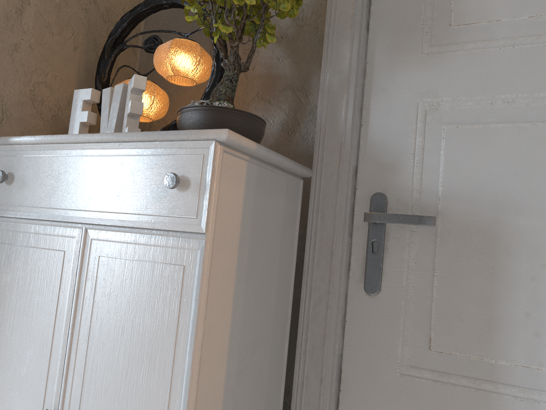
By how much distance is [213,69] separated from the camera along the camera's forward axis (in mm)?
1139

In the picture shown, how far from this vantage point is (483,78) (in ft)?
3.30

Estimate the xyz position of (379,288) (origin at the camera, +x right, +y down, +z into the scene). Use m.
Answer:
(0.19, 0.18, 1.04)

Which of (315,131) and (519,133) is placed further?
(315,131)

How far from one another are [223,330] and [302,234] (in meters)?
0.40

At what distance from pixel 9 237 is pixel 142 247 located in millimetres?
373

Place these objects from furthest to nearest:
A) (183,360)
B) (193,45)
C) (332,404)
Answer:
(193,45)
(332,404)
(183,360)

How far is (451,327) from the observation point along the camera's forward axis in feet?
3.18

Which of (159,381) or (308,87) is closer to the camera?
(159,381)

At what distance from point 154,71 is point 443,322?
109 cm

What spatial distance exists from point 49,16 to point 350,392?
1.18 metres

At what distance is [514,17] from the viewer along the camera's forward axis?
994mm

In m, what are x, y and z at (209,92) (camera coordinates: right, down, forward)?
(-0.20, -0.27, 1.13)

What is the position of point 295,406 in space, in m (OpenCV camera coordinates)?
(0.00, 0.45, 1.06)

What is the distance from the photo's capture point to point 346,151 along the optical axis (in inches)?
42.7

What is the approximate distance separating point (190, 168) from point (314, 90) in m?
0.51

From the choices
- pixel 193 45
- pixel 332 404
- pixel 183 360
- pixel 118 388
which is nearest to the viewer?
pixel 183 360

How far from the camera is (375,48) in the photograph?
44.1 inches

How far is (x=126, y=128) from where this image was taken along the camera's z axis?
0.97 meters

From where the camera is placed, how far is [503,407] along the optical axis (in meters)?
0.91

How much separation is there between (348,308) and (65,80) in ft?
3.10

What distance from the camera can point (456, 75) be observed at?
103 cm

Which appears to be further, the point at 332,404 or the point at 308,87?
the point at 308,87
